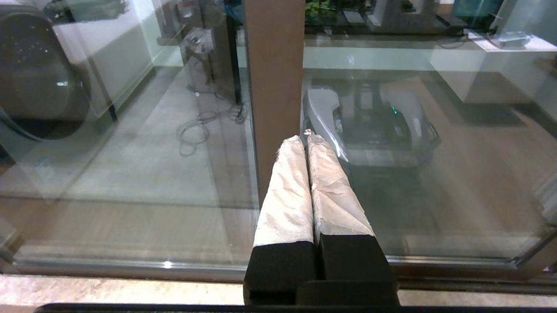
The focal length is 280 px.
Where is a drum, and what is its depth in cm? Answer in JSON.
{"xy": [35, 83], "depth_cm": 50.4}
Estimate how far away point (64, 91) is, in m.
0.513
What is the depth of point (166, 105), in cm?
52.7
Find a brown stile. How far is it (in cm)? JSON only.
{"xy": [274, 78], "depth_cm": 45.2}
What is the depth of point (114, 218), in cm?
79.6
